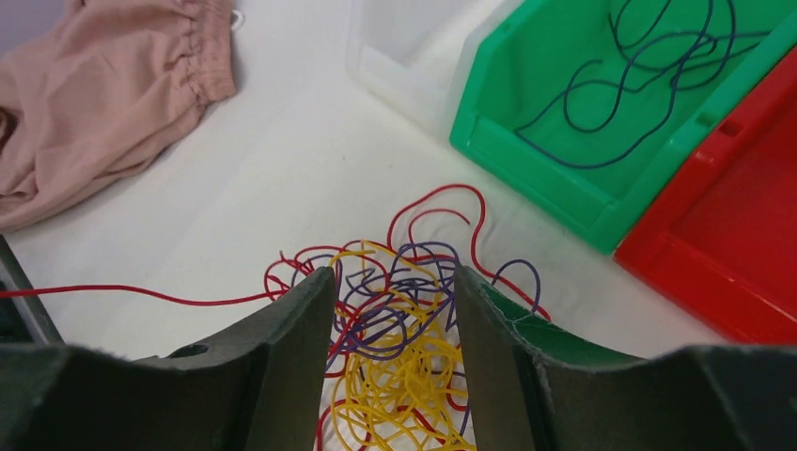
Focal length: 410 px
[request] The pink cloth at pixel (112,84) sideways from the fingers: how far in inches?
[reply] 11.0 inches left
[request] Tell me whether the white bin at pixel (416,38) is left or right of the end effector.
[reply] Right
[request] How far apart are the jaw tips and the green plastic bin at pixel (554,35) in inches?
[reply] 7.6 inches
[request] What advance is still needed to bring the fingertips level with the white bin at pixel (416,38) in inches?
[reply] 10.3 inches
